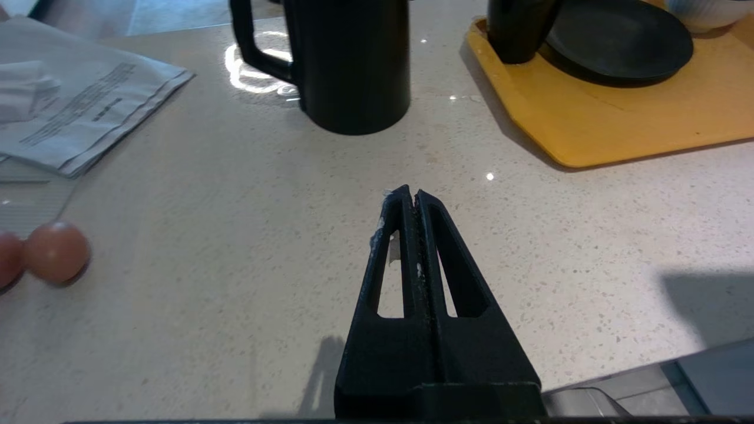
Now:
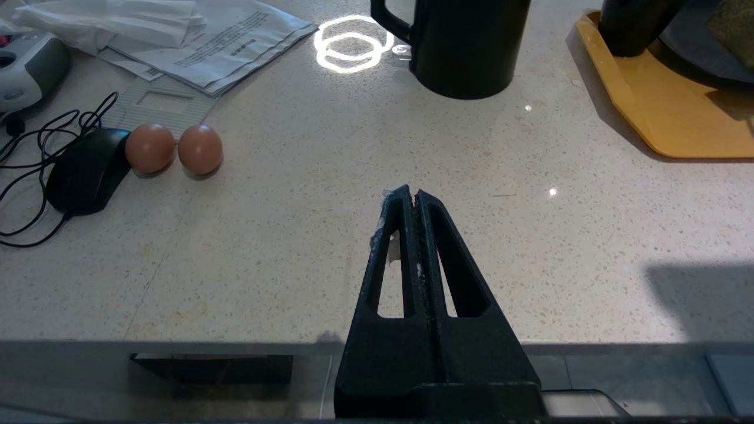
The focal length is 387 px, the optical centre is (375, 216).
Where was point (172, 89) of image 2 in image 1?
[19, 175]
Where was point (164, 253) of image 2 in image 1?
[20, 396]
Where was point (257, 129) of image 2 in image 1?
[131, 209]
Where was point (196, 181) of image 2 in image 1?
[58, 289]
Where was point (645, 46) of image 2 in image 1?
[535, 50]
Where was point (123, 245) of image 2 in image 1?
out of view
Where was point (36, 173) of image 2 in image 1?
out of view
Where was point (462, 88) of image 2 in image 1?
[358, 124]
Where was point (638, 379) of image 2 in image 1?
hidden
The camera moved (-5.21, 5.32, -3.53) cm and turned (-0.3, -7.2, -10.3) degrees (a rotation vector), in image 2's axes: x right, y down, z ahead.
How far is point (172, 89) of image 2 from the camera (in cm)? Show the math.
Same point in image 1: (19, 175)
Lens distortion: small
With the camera's turn undone = (19, 175) rotated by (0.3, 7.2, 10.3) degrees = (111, 124)
Shift in x = 111 − 172 = -61 px
Pixels from centre = 111 − 375 = -264 px
Depth = (focal length × move right − pixels from centre × move ahead) ÷ shift = (387 × (-5.21) − (-264) × (-3.53)) ÷ (-61) = (-2016.27 − 931.92) ÷ (-61) = -2948.19 ÷ (-61) = 48.3 cm
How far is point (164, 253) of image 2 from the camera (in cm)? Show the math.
Same point in image 1: (20, 396)
Lens distortion: small
With the camera's turn undone = (20, 396) rotated by (0.3, 7.2, 10.3) degrees = (79, 320)
Shift in x = 79 − 164 = -85 px
Pixels from centre = 79 − 375 = -296 px
Depth = (focal length × move right − pixels from centre × move ahead) ÷ shift = (387 × (-5.21) − (-296) × (-3.53)) ÷ (-85) = (-2016.27 − 1044.88) ÷ (-85) = -3061.15 ÷ (-85) = 36.0 cm
